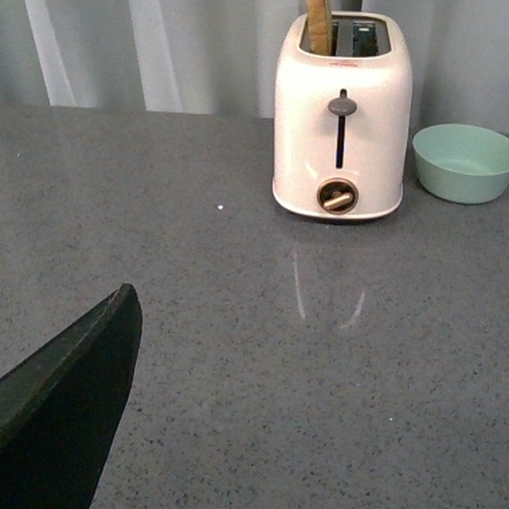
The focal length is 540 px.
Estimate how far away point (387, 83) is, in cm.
46.4
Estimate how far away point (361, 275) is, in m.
0.481
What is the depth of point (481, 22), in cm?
66.9
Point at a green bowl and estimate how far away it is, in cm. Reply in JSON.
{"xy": [482, 153], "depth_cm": 64.0}
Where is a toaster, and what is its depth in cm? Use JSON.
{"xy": [343, 102], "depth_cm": 44.4}
